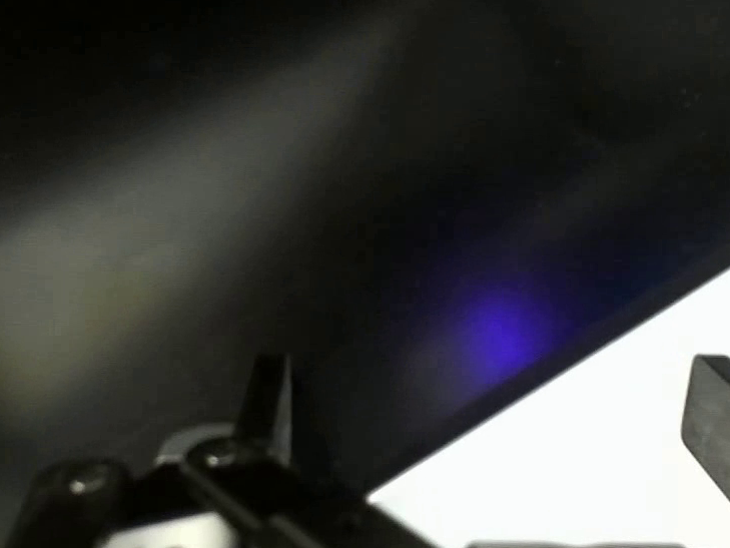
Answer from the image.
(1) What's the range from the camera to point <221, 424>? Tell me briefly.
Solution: 165 mm.
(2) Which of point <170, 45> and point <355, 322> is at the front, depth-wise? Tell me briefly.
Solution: The closer one is point <355, 322>.
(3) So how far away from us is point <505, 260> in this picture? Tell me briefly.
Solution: Its depth is about 173 mm.
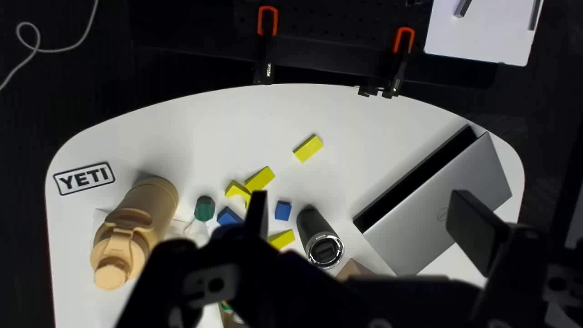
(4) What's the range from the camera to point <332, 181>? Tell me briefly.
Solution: 712 mm.
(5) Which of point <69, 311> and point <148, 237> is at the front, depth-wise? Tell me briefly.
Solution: The closer one is point <148, 237>.
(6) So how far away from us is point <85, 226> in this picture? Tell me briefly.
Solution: Its depth is about 647 mm.
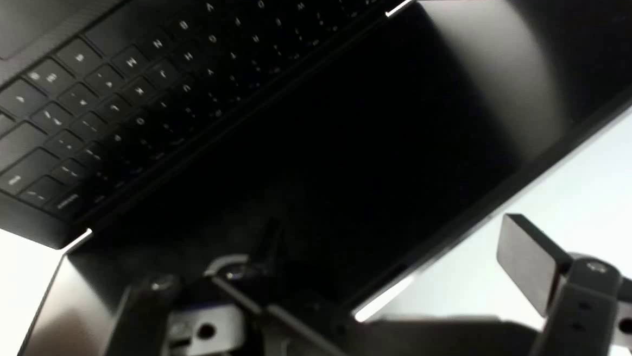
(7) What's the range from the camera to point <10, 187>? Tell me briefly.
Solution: 251 mm.
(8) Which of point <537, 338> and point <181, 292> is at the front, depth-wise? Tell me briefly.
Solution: The closer one is point <537, 338>.
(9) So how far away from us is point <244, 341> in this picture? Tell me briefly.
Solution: Its depth is about 115 mm.
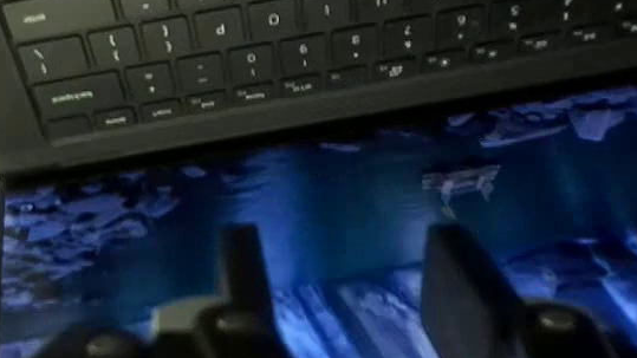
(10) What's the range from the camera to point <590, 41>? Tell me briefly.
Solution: 343 mm.
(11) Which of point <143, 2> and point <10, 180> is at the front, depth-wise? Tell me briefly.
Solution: The closer one is point <143, 2>.
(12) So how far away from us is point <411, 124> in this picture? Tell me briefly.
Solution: Its depth is about 351 mm.
